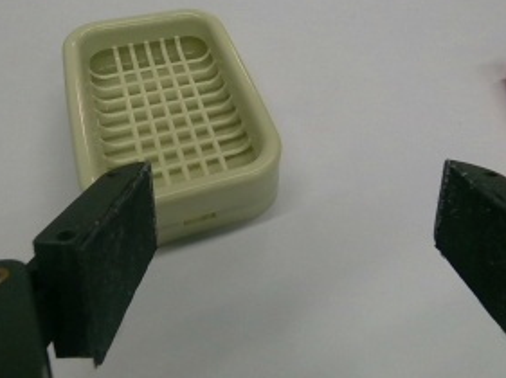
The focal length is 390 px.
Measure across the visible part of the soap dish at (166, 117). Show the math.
True size ≈ 8.4 cm
Opposite edges: (72, 142), (264, 111)
Apparent size = √((264 − 72)² + (142 − 111)²) = 194 px
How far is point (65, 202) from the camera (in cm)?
18.1
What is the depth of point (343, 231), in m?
0.182
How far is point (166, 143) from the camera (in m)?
0.191
